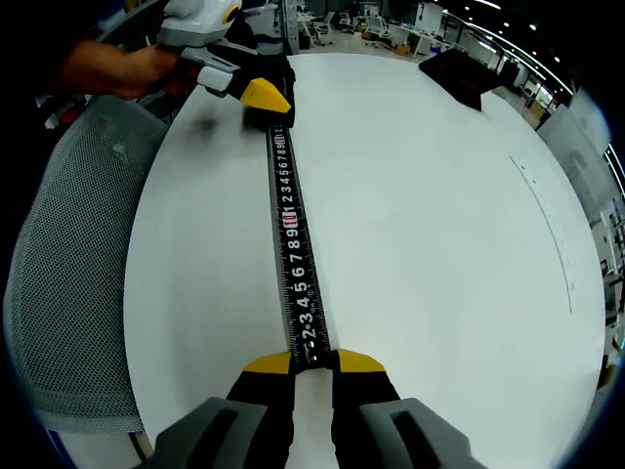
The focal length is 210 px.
estimated depth of the point at 343,92	242 millimetres
the point at 400,188 distance from viewpoint	170 millimetres
the point at 414,200 range from camera	164 millimetres
